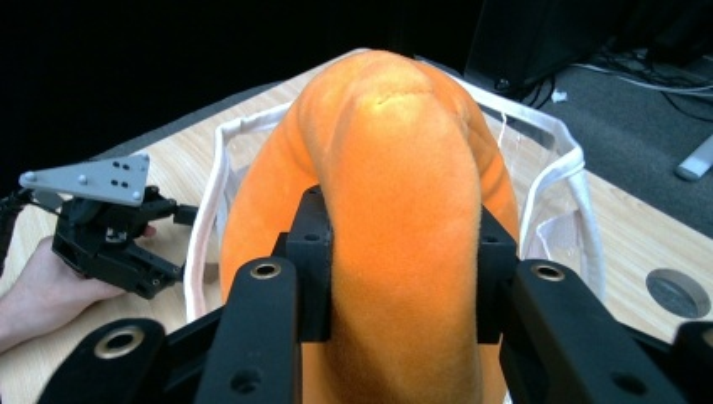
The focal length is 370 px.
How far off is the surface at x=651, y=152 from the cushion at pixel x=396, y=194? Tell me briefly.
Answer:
1.615 meters or so.
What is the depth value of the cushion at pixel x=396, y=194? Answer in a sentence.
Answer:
The camera is 0.070 meters from the cushion at pixel x=396, y=194.
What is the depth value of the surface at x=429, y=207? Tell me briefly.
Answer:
0.070 meters from the camera.
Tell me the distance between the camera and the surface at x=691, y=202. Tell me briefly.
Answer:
Looks like 1.146 meters.
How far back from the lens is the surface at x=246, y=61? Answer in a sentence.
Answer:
The camera is 1.083 meters from the surface at x=246, y=61.
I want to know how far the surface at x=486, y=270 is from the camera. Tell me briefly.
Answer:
Approximately 0.080 meters.
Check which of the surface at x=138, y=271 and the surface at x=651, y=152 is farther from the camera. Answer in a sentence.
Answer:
The surface at x=651, y=152 lies farther out.
